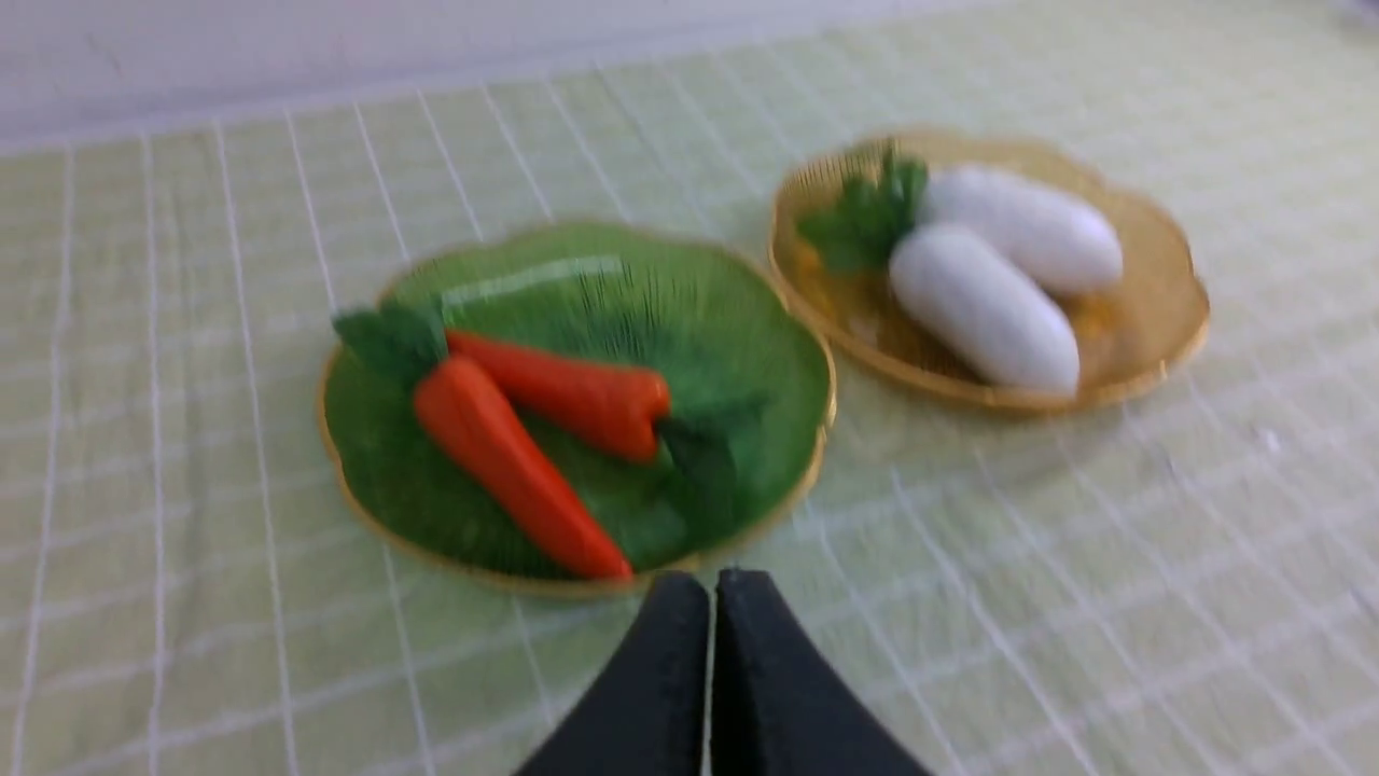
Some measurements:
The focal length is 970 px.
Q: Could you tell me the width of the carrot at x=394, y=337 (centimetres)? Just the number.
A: 3.5
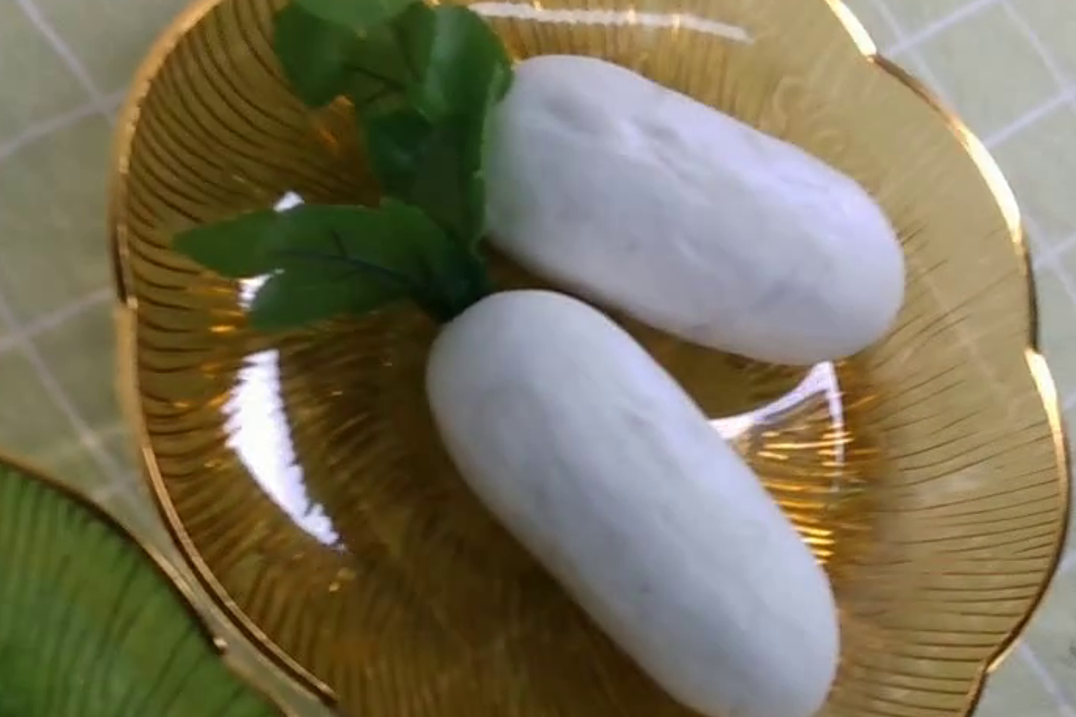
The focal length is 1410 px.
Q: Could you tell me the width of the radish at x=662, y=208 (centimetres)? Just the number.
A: 5.3
